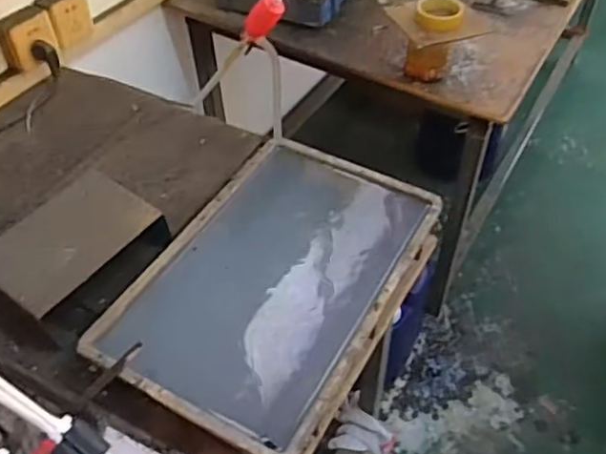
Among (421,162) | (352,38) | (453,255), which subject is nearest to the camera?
(352,38)

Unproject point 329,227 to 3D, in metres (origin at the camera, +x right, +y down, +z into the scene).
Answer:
(0.039, 0.001, 0.871)

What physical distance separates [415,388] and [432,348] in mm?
146

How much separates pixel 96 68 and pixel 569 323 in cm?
145.5

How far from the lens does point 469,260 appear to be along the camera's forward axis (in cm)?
197.4

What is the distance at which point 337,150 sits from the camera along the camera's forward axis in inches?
85.06

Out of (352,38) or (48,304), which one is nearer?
(48,304)

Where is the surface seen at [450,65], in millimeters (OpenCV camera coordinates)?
(317, -346, 1273)

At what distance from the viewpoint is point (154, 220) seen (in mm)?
848

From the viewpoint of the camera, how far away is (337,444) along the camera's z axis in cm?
140.0

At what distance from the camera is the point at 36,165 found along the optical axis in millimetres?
1060

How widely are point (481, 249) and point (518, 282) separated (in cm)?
16.5

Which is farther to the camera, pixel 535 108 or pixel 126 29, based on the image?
pixel 535 108

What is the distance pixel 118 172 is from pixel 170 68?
22.66 inches

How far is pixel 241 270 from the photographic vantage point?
2.679ft

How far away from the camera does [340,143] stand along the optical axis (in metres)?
2.152

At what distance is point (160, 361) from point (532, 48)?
100.7 centimetres

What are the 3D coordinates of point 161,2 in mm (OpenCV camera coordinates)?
(-329, -528, 1446)

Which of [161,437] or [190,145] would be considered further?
[190,145]

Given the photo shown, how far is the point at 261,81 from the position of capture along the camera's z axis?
184.7cm

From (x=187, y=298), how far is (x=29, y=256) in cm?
21.2

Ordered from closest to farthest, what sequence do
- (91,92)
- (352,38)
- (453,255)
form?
(91,92)
(352,38)
(453,255)

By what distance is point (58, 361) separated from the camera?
2.691 feet
